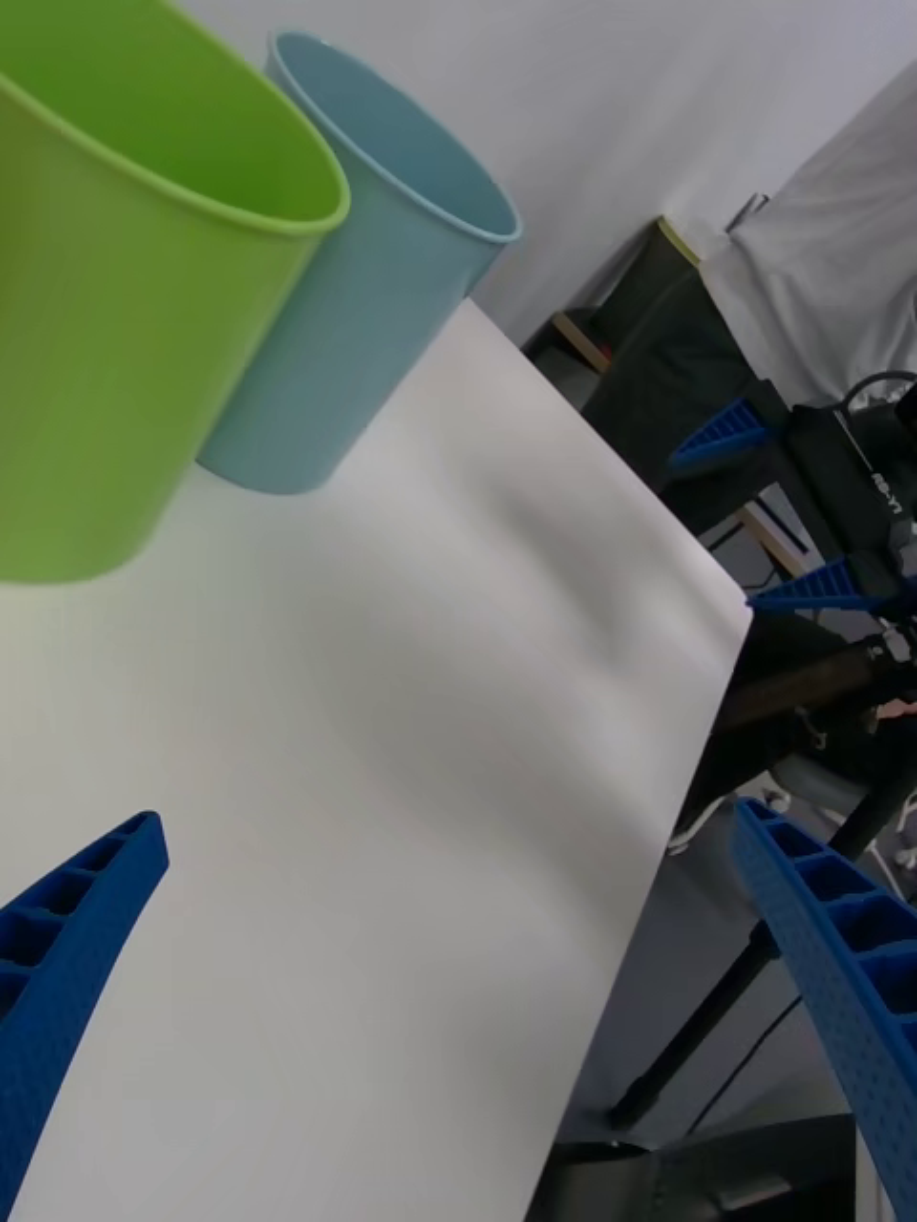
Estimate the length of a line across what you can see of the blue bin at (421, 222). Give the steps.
Actual size ≈ 23.2 cm
Opposite edges: (340, 461), (403, 94)
Size in pixels = √((403 - 340)² + (461 - 94)²) = 372 px
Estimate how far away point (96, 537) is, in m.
0.367
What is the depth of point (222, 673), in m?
0.416
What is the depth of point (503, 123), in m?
0.808
